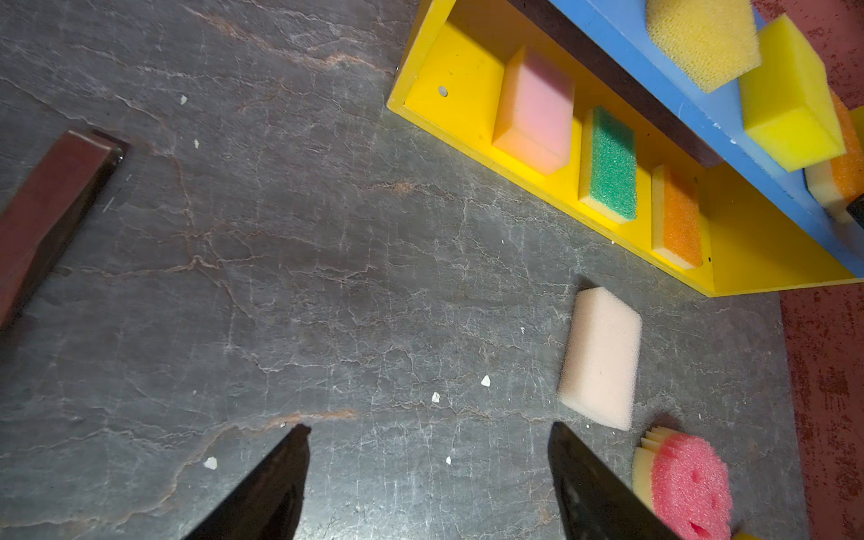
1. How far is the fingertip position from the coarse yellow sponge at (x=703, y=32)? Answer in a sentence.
The coarse yellow sponge at (x=703, y=32) is located 25.5cm from the end effector's fingertips.
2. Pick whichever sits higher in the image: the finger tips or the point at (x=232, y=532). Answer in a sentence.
In the image, the finger tips appear higher than the point at (x=232, y=532).
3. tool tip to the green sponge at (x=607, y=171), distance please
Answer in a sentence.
From the fingertips, the distance to the green sponge at (x=607, y=171) comes to 34.8cm.
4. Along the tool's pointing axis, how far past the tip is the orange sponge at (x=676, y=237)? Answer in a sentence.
The forward distance from the fingertips along the gripper's pointing direction to the orange sponge at (x=676, y=237) is 28.9cm.
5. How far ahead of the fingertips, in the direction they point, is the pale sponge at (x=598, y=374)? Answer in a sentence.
The forward distance from the fingertips along the gripper's pointing direction to the pale sponge at (x=598, y=374) is 14.6cm.
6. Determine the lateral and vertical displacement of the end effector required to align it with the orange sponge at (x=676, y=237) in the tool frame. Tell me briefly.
It's 31.3cm right and 5.0cm down.
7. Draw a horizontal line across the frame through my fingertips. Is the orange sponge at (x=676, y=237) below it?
No.
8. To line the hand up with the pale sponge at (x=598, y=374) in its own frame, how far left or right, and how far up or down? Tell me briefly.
Move the gripper 15.9cm right and 12.0cm down.
